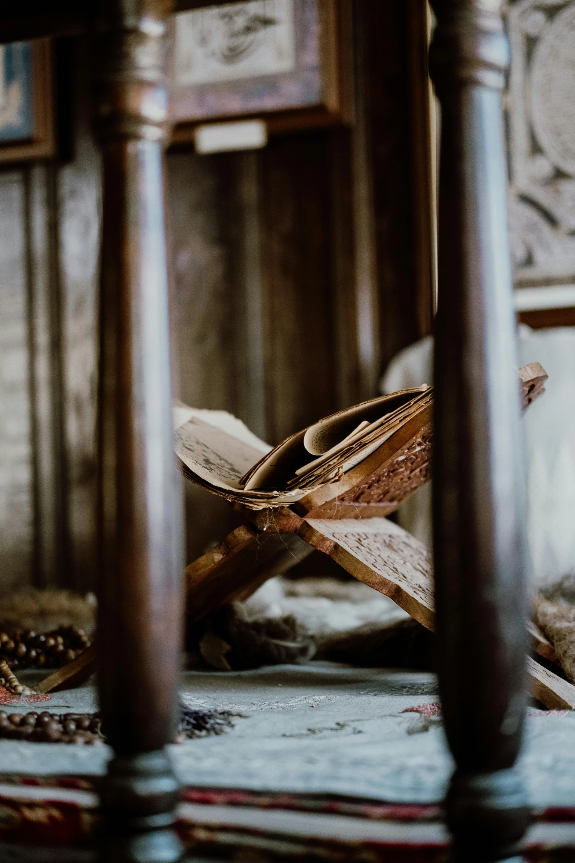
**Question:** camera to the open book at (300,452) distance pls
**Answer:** 1.45m

